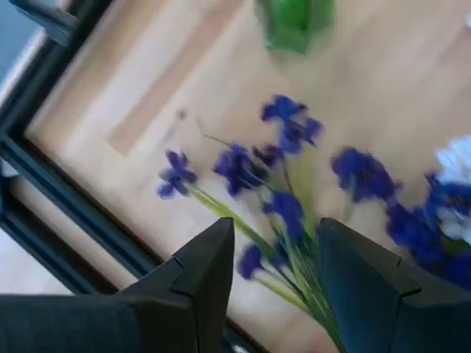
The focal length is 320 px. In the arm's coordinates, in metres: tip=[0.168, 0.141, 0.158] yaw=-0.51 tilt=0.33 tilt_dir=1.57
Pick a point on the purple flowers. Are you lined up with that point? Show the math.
Purple flowers: pixel (286, 209)
Spot straight below the gripper: (296, 190)
Gap right in the picture ≈ -0.008 m
Gap up in the picture ≈ -0.015 m
Picture right, in the arm's axes = (cos(yaw), sin(yaw)) = (cos(-0.51), sin(-0.51)) = (0.873, -0.488)
Picture up, in the arm's axes = (-sin(yaw), cos(yaw)) = (0.488, 0.873)
Move = gap right × picture right + gap up × picture up = -0.008 × (0.873, -0.488) + (-0.015) × (0.488, 0.873) = (-0.014, -0.009) m
Target = tip + move = (0.168, 0.141) + (-0.014, -0.009) = (0.154, 0.132) m
Length of the move = √((-0.014)² + (-0.009)²) = 0.017 m
Lined up (within 0.02 m)? 0.017 < 0.02, so yes
